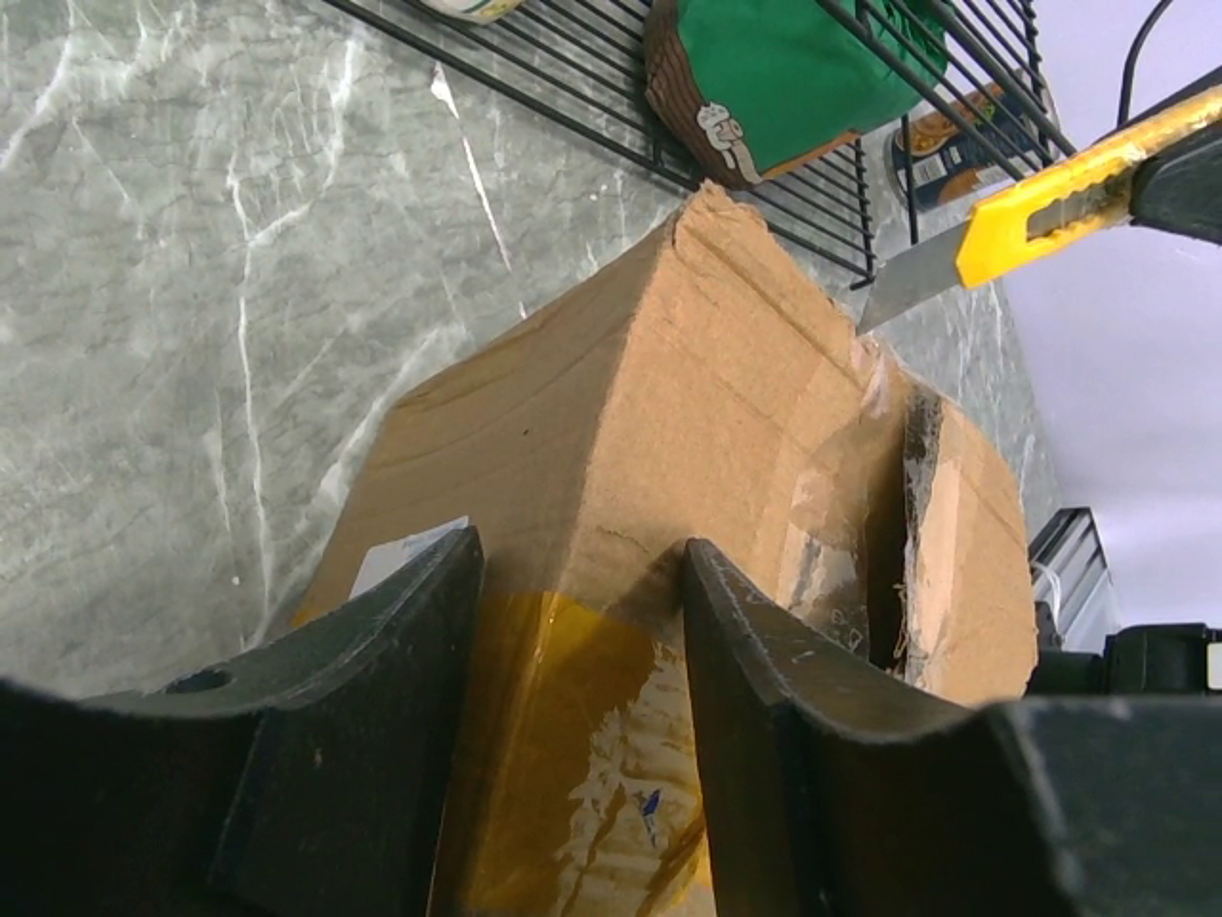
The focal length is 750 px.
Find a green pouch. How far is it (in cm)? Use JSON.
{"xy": [760, 85], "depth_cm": 36.8}
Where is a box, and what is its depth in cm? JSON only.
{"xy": [694, 392], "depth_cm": 15.0}
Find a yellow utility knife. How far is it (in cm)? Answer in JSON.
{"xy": [1079, 195], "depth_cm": 18.1}
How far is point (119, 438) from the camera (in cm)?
23.7
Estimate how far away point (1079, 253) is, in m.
0.725
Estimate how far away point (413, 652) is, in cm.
10.1
